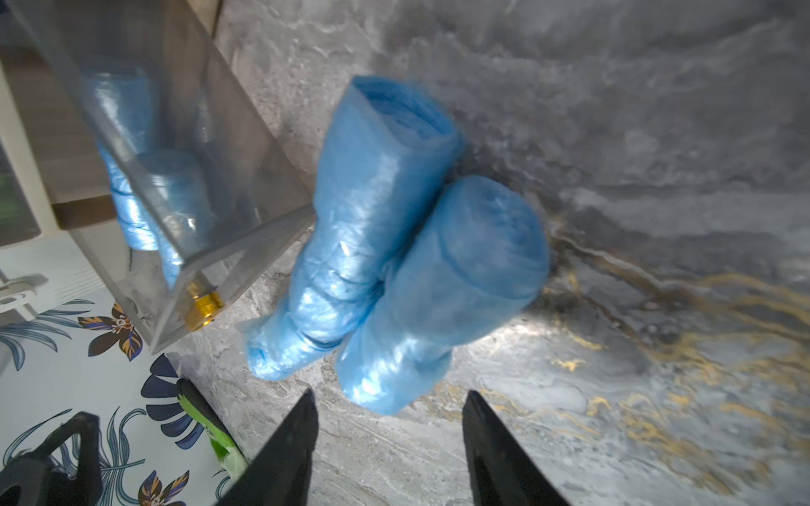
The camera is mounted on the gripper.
> Alignment to the blue trash-bag roll @ <471, 273>, two components please: lateral and vertical. Answer in meters. Just the number. Count right and up as positive.
(0.019, 0.051)
> Could you estimate how far the blue trash-bag roll @ <471, 273> is from the camera? Answer in meters. Just the number.
0.072
